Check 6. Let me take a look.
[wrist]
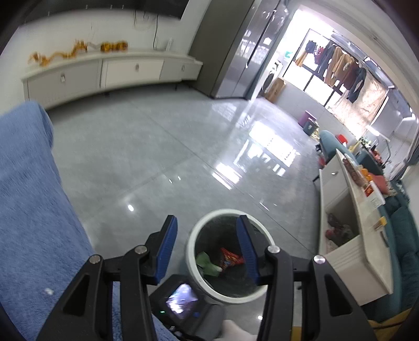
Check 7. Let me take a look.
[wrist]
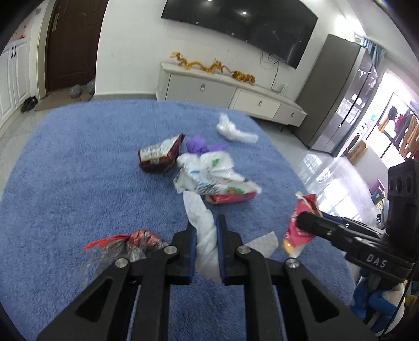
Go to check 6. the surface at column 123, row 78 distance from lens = 1.004 meters
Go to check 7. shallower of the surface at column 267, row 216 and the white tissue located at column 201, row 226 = the white tissue located at column 201, row 226
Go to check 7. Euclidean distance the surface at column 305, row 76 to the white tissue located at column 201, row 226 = 2.462 meters
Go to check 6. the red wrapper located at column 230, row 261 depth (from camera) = 0.461 meters
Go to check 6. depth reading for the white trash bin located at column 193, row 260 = 0.304 meters
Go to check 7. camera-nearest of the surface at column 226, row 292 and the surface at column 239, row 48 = the surface at column 226, row 292
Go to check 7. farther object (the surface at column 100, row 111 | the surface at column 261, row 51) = the surface at column 261, row 51
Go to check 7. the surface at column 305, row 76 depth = 1.606 meters
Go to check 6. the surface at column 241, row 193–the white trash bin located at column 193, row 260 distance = 0.629 meters
